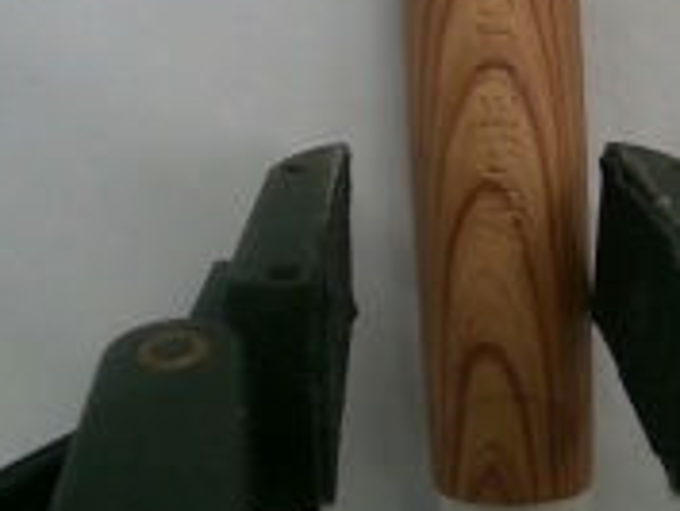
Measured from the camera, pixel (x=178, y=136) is 12.3 cm away.
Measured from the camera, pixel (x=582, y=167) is 9.5 cm away.
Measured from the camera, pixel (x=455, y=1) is 10.4 cm away.
